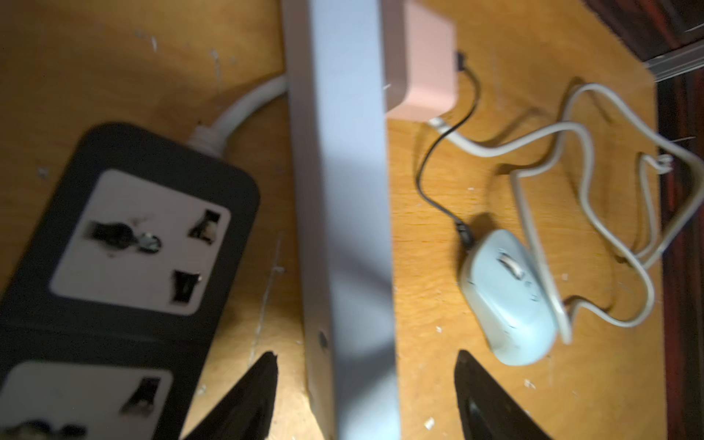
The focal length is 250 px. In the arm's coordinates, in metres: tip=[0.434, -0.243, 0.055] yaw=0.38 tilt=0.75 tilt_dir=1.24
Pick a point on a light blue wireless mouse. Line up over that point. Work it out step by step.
Light blue wireless mouse: at (499, 283)
Going straight down, the gripper lands at: (361, 362)
Error right in the picture: about 0.117 m
Error up in the picture: about 0.017 m
Picture right, in the arm's axes = (cos(yaw), sin(yaw)) = (cos(0.38), sin(0.38)) = (0.929, 0.371)
Picture up, in the arm's axes = (-sin(yaw), cos(yaw)) = (-0.371, 0.929)
Move = error right * picture right + error up * picture up = 0.117 * (0.929, 0.371) + 0.017 * (-0.371, 0.929) = (0.102, 0.059) m
Goal = tip + move = (0.434, -0.243) + (0.102, 0.059) = (0.536, -0.184) m
Length of the move = sqrt(0.102^2 + 0.059^2) = 0.118 m
Lined up before moving (within 0.02 m)? 0.118 >= 0.02, so no
